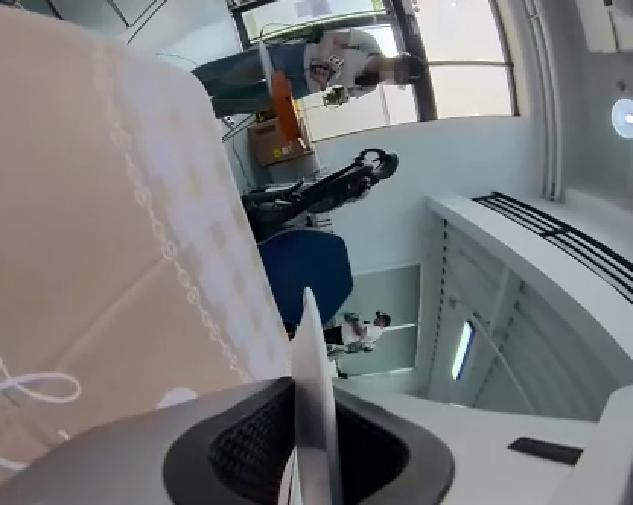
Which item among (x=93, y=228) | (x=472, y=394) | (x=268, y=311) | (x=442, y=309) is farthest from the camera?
(x=442, y=309)

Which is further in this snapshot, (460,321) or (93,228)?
(460,321)

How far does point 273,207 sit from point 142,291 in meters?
0.940

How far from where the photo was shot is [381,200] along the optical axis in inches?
137.61

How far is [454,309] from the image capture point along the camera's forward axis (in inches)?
139.11

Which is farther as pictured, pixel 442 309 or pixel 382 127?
pixel 442 309

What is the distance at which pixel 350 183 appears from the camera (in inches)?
38.10

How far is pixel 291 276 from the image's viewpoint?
3.034 ft

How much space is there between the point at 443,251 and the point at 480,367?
76.05 inches

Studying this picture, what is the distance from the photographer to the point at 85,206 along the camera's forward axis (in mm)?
102

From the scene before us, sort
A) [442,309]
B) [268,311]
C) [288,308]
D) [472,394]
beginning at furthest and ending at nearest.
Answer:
[442,309], [472,394], [288,308], [268,311]

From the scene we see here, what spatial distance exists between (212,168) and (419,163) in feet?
11.957

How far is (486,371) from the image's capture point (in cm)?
248.2

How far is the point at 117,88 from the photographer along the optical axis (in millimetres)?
127

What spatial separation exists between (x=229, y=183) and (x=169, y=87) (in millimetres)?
148

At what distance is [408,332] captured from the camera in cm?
459.9

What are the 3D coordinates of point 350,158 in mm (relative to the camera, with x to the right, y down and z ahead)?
(515, -1386, 3296)

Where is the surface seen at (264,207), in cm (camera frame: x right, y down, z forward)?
(-24.0, -21.0, 103.5)

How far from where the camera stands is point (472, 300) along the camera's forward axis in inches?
113.98

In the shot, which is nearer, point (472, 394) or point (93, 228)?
point (93, 228)

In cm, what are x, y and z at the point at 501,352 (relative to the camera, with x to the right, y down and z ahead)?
(221.8, 113.5, 220.4)

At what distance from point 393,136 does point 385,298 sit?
2.821 meters

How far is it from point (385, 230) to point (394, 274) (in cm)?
87.5
